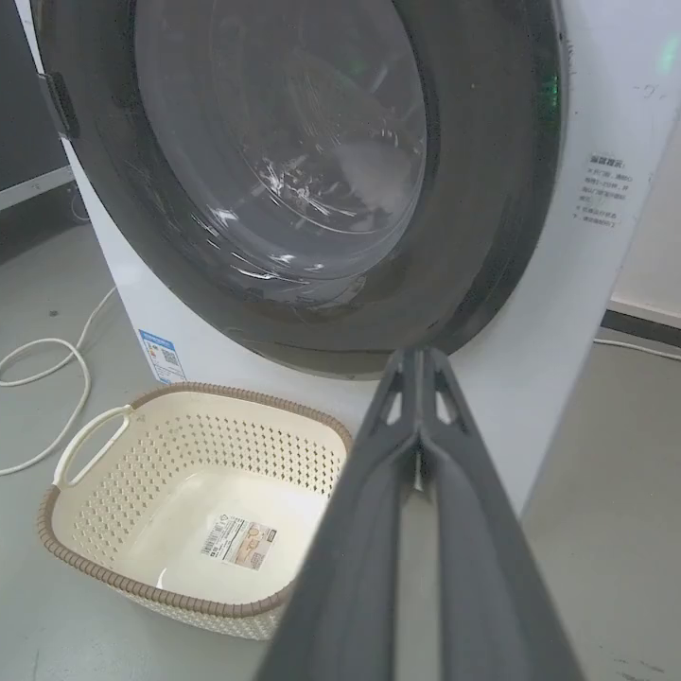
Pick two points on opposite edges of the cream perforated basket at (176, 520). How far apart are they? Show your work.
True size ≈ 25.5 cm
Endpoints: (142, 604), (231, 389)
Apparent size = √((231 - 142)² + (604 - 389)²) = 233 px
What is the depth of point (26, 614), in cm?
51.1
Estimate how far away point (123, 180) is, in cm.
47.0
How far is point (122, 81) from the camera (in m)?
0.422
